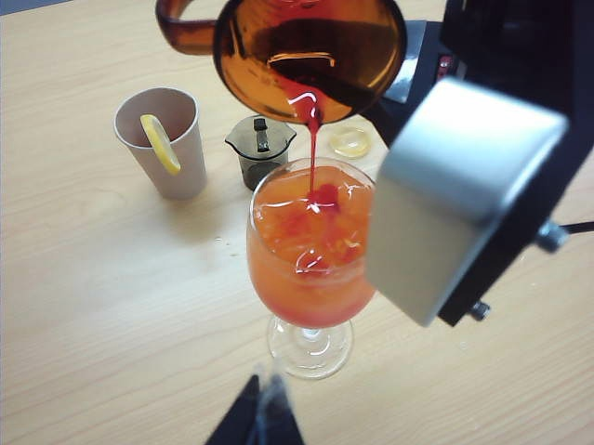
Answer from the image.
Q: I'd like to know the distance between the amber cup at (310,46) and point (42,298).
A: 36.1 centimeters
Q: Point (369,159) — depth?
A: 47.0 centimeters
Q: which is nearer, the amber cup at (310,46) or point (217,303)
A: The amber cup at (310,46)
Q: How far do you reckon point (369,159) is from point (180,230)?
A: 21.7 centimeters
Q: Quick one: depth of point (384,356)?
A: 35.7 centimeters
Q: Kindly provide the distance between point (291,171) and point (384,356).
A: 21.8 centimeters
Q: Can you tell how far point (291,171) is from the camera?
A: 20.8 centimeters
